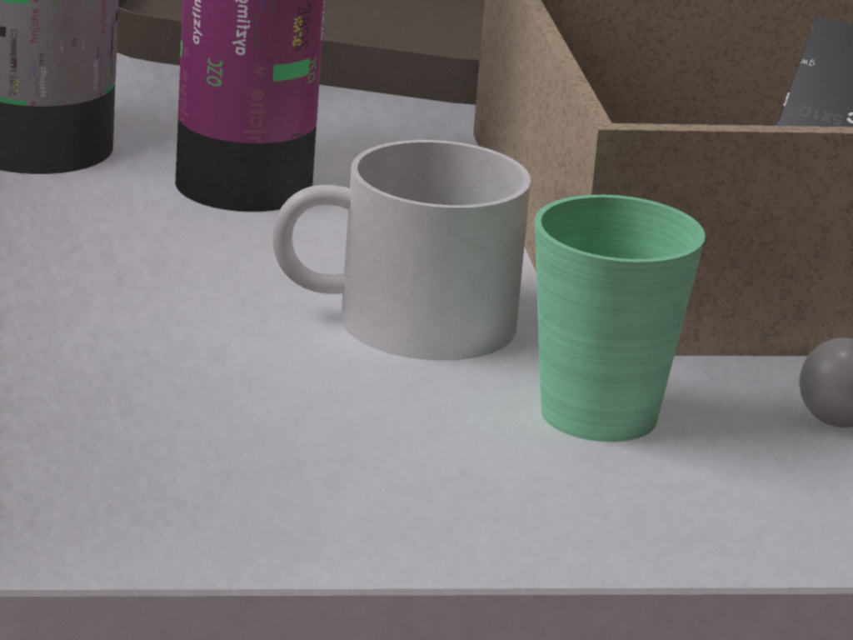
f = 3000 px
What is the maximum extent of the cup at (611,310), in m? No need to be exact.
0.1

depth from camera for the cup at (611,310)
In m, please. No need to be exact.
1.4

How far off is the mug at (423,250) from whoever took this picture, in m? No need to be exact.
1.4

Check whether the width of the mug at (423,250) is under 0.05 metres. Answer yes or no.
No.

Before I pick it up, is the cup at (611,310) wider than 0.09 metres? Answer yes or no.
No.

